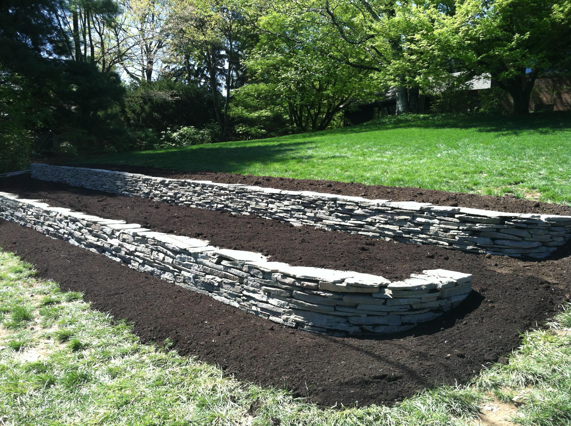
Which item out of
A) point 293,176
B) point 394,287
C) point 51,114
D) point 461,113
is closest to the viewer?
point 394,287

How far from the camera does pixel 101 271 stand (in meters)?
4.75

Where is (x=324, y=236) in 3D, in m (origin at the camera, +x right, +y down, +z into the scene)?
(0.51, 0.30, 5.19)

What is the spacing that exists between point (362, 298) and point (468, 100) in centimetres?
1820

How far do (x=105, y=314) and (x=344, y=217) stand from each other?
3202mm

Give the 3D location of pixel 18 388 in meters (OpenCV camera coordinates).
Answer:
(-1.80, 1.18, 2.69)

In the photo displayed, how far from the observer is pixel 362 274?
10.7 ft

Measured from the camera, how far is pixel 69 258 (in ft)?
17.4

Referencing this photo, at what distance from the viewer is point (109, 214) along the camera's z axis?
23.0 feet

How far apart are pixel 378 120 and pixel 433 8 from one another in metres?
5.18

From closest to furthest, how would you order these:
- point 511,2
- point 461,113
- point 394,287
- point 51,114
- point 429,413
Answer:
point 429,413 → point 394,287 → point 511,2 → point 51,114 → point 461,113

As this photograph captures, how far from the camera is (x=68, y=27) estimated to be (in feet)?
56.4

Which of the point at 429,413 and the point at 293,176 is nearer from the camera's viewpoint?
the point at 429,413

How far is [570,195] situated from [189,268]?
507cm

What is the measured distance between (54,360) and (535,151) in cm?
889

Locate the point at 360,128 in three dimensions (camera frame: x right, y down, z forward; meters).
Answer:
(3.05, -3.45, 16.30)

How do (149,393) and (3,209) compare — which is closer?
(149,393)

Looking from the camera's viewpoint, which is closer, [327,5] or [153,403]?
[153,403]

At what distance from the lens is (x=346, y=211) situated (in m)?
5.49

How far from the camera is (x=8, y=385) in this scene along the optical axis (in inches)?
108

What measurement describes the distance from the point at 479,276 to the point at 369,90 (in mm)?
18066

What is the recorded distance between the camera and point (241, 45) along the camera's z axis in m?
22.5

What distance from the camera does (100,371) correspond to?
2.86m
